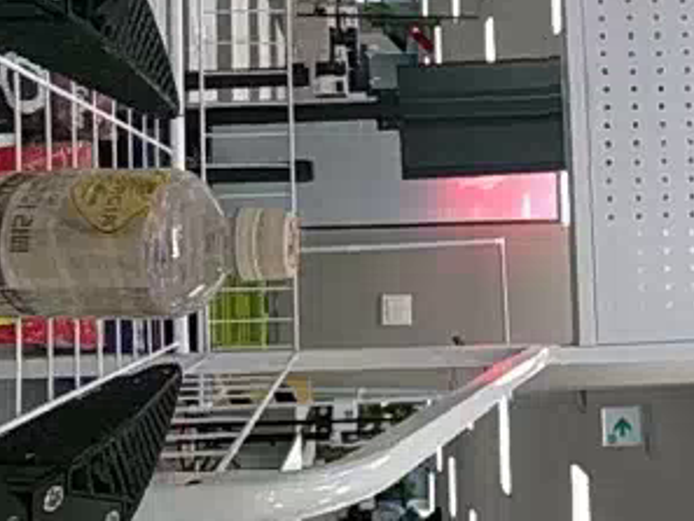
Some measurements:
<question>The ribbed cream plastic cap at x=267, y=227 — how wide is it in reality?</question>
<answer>Somewhere near 2.6 cm.</answer>
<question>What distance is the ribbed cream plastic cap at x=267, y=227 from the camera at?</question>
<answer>I'd say 20.4 cm.</answer>
